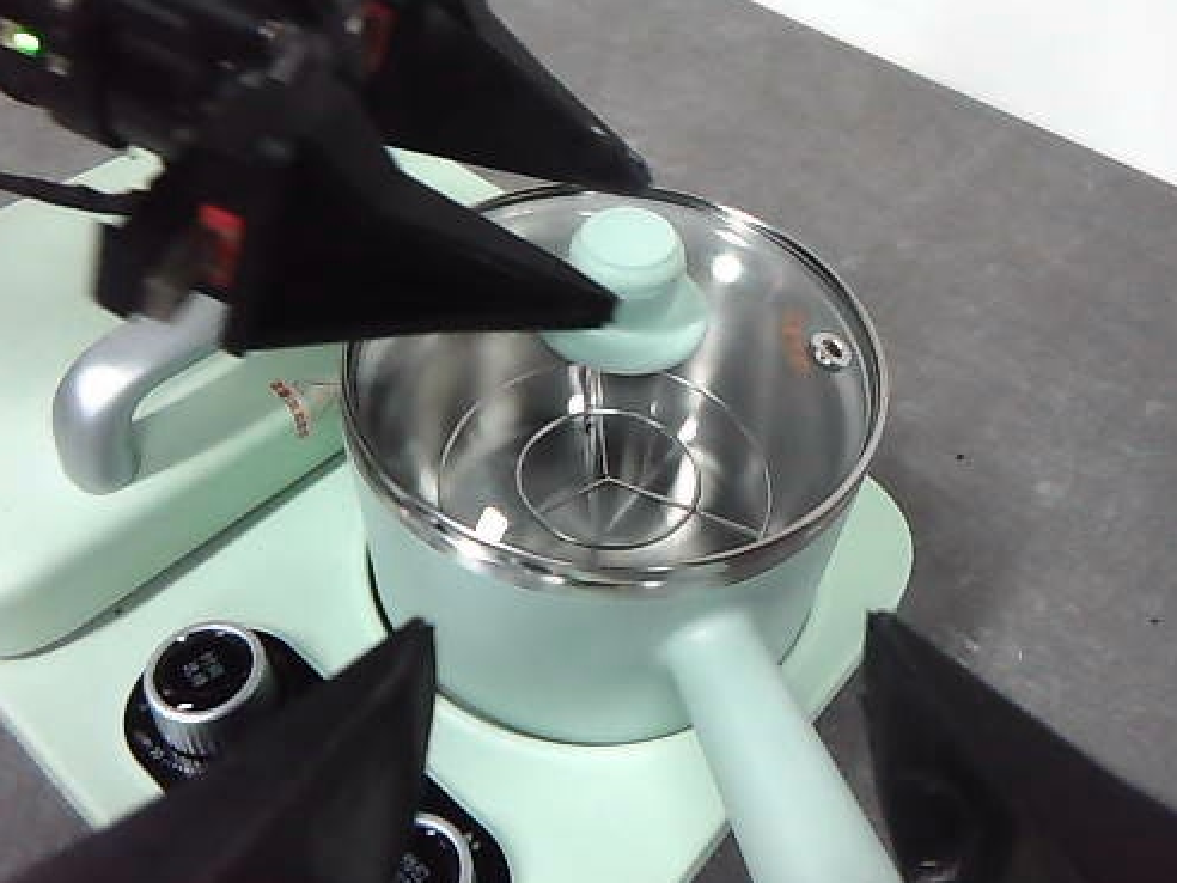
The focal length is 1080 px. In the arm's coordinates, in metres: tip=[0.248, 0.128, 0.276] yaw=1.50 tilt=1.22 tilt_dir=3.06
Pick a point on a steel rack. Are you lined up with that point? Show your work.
Steel rack: pixel (606, 470)
Where the gripper would land, going straight down: below the picture
Error right in the picture ≈ -0.006 m
Error up in the picture ≈ 0.176 m
Picture right, in the arm's axes = (cos(yaw), sin(yaw)) = (cos(1.50), sin(1.50)) = (0.071, 0.997)
Picture up, in the arm's axes = (-sin(yaw), cos(yaw)) = (-0.997, 0.071)
Move = error right * picture right + error up * picture up = -0.006 * (0.071, 0.997) + 0.176 * (-0.997, 0.071) = (-0.176, 0.007) m
Goal = tip + move = (0.248, 0.128) + (-0.176, 0.007) = (0.072, 0.135) m
Length of the move = sqrt((-0.176)^2 + 0.007^2) = 0.176 m
Lined up (within 0.02 m)? 0.176 >= 0.02, so no
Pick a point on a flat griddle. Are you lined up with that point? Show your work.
Flat griddle: pixel (5, 446)
Where the gripper would land, going straight down: below the picture
Error right in the picture ≈ -0.194 m
Error up in the picture ≈ 0.170 m
Picture right, in the arm's axes = (cos(yaw), sin(yaw)) = (cos(1.50), sin(1.50)) = (0.071, 0.997)
Picture up, in the arm's axes = (-sin(yaw), cos(yaw)) = (-0.997, 0.071)
Move = error right * picture right + error up * picture up = -0.194 * (0.071, 0.997) + 0.170 * (-0.997, 0.071) = (-0.183, -0.181) m
Goal = tip + move = (0.248, 0.128) + (-0.183, -0.181) = (0.065, -0.053) m
Length of the move = sqrt((-0.183)^2 + (-0.181)^2) = 0.257 m
Lined up (within 0.02 m)? 0.257 >= 0.02, so no
